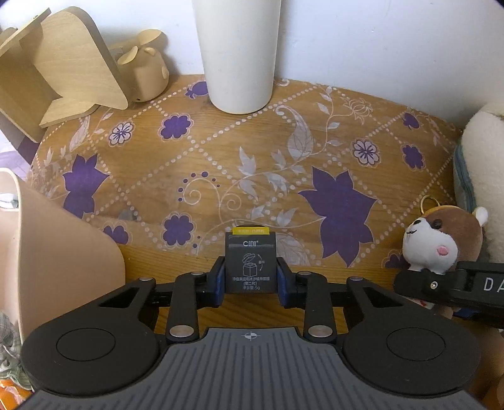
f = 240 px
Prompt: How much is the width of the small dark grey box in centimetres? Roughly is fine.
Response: 3

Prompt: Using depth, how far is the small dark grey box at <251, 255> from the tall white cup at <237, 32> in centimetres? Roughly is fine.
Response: 15

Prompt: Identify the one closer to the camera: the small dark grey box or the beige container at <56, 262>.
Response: beige container

